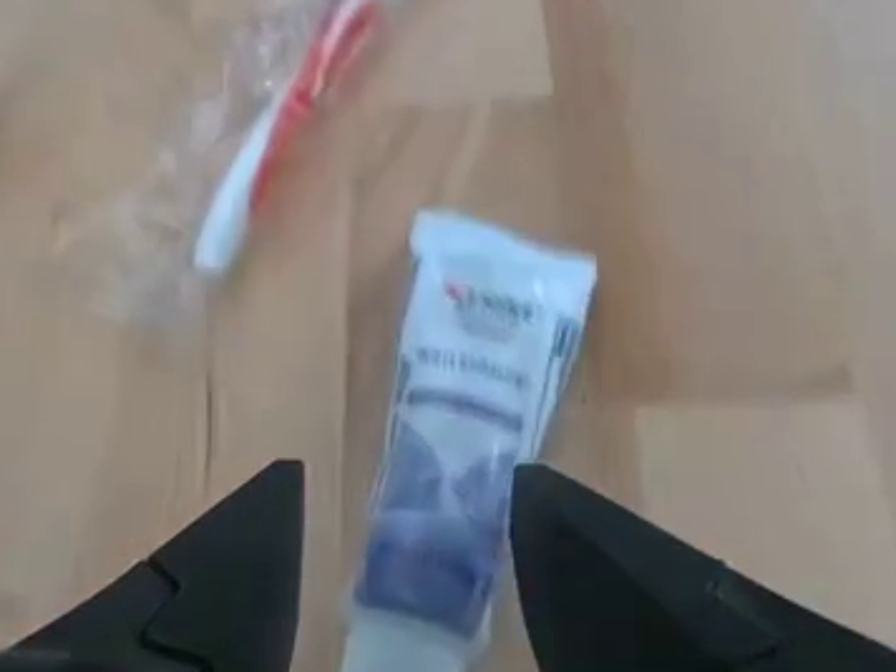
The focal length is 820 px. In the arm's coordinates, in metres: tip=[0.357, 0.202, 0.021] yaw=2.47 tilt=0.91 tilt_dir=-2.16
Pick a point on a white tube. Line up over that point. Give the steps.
White tube: at (459, 449)
Spot straight below the gripper: (426, 514)
Gap right in the image ≈ 0.005 m
Gap up in the image ≈ 0.011 m
Image right, in the arm's axes = (cos(yaw), sin(yaw)) = (cos(2.47), sin(2.47)) = (-0.783, 0.622)
Image up, in the arm's axes = (-sin(yaw), cos(yaw)) = (-0.622, -0.783)
Move = gap right × image right + gap up × image up = 0.005 × (-0.783, 0.622) + 0.011 × (-0.622, -0.783) = (-0.011, -0.006) m
New position = tip + move = (0.357, 0.202) + (-0.011, -0.006) = (0.346, 0.196) m
Length of the move = √((-0.011)² + (-0.006)²) = 0.013 m
Lined up before moving (within 0.02 m)? 0.013 < 0.02, so yes
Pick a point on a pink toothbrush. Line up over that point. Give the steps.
Pink toothbrush: at (290, 109)
Spot straight below the gripper: (426, 514)
Gap right in the image ≈ -0.025 m
Gap up in the image ≈ 0.101 m
Image right, in the arm's axes = (cos(yaw), sin(yaw)) = (cos(2.47), sin(2.47)) = (-0.783, 0.622)
Image up, in the arm's axes = (-sin(yaw), cos(yaw)) = (-0.622, -0.783)
Move = gap right × image right + gap up × image up = -0.025 × (-0.783, 0.622) + 0.101 × (-0.622, -0.783) = (-0.043, -0.095) m
New position = tip + move = (0.357, 0.202) + (-0.043, -0.095) = (0.314, 0.107) m
Length of the move = √((-0.043)² + (-0.095)²) = 0.104 m
Lined up before moving (within 0.02 m)? 0.104 ≥ 0.02, so no
